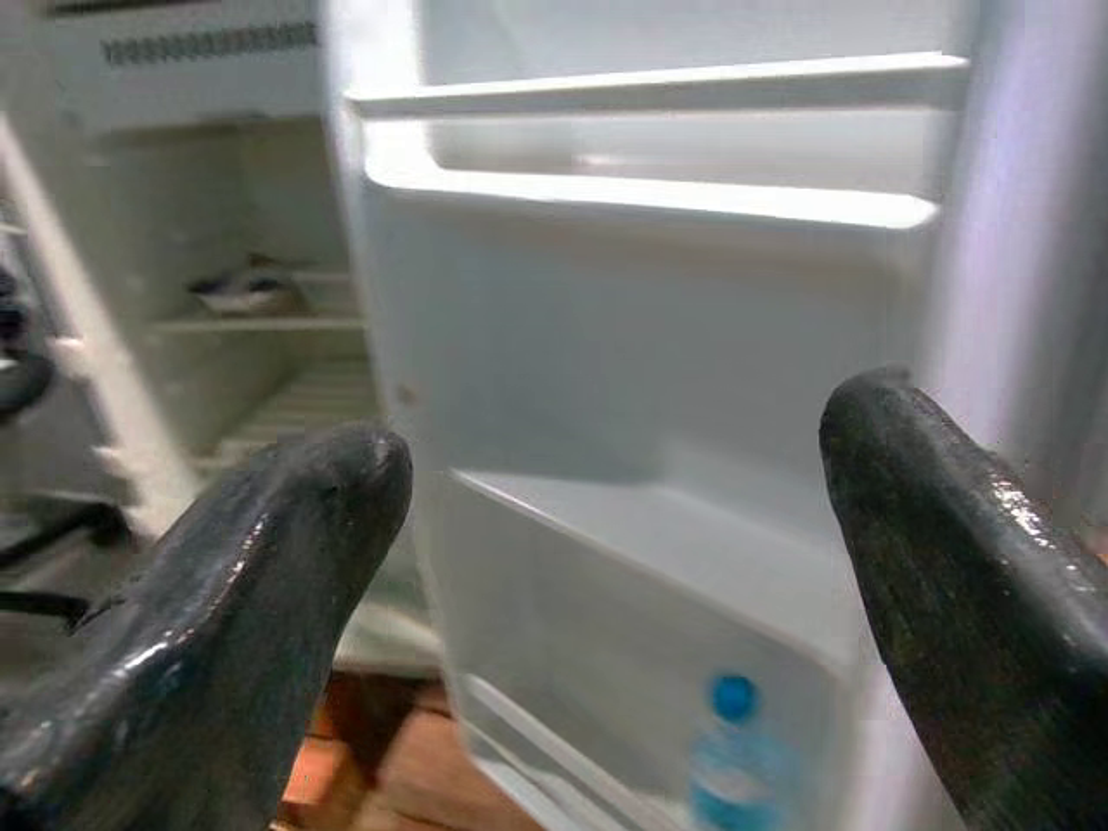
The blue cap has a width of 27 mm.
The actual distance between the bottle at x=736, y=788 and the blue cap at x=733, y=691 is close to 73 mm.
